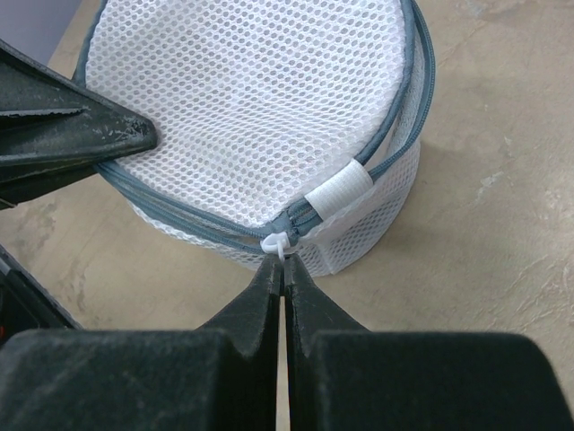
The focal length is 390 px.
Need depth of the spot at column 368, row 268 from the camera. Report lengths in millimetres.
Depth: 249 millimetres.

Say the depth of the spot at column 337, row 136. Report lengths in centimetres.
About 15.0 centimetres.

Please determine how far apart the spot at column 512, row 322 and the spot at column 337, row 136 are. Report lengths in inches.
It's about 5.5 inches.

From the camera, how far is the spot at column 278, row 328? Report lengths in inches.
Maybe 3.2 inches.

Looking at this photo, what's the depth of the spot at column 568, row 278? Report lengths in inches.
That's 7.7 inches.

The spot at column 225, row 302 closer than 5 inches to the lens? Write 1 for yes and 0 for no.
0

